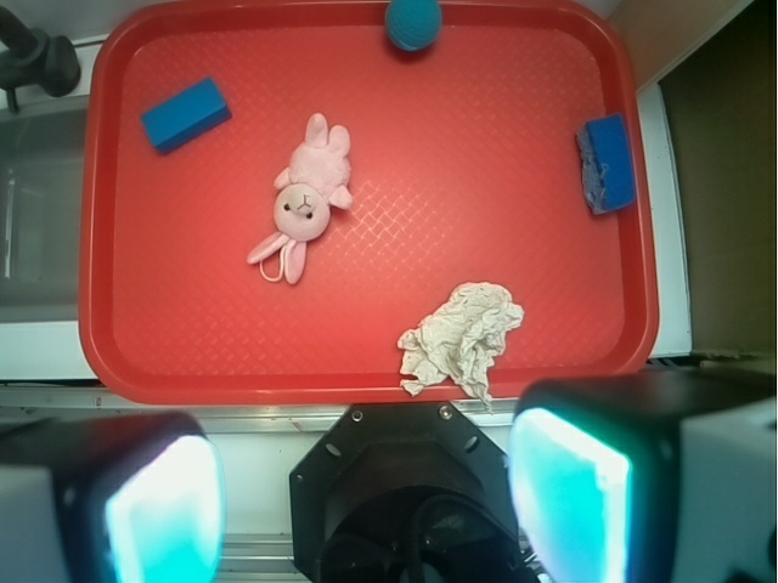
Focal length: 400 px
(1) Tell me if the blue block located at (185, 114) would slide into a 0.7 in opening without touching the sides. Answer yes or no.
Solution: No
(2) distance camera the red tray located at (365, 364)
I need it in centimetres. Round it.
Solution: 28 cm
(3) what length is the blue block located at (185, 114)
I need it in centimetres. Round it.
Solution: 6 cm
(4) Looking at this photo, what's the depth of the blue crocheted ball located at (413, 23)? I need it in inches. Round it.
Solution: 11 in
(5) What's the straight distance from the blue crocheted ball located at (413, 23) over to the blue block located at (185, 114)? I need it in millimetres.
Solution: 173 mm
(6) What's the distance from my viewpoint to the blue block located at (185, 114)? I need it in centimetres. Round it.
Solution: 28 cm
